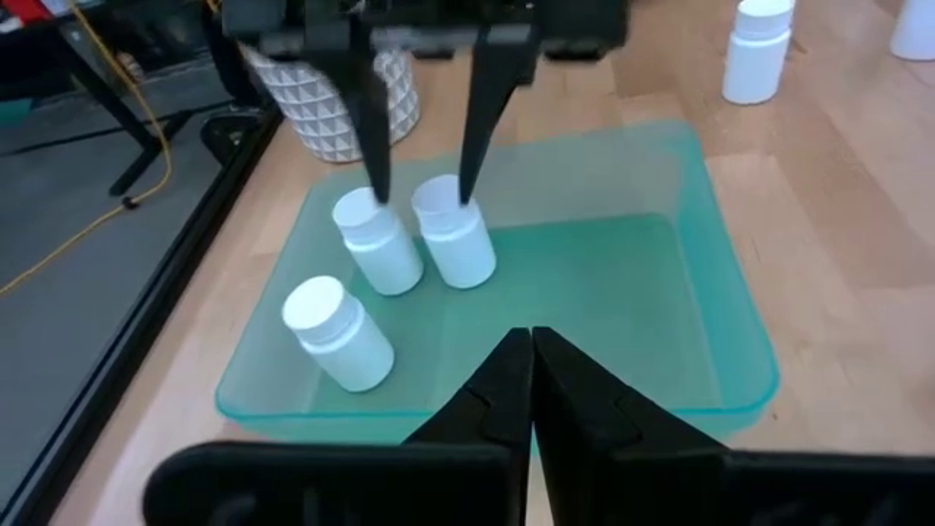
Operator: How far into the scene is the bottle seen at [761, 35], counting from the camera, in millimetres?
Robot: about 337 mm
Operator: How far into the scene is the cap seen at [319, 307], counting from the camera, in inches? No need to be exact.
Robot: about 10 in
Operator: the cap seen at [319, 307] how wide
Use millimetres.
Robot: about 34 mm
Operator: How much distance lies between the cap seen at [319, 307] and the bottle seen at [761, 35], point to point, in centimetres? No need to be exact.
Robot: about 36 cm
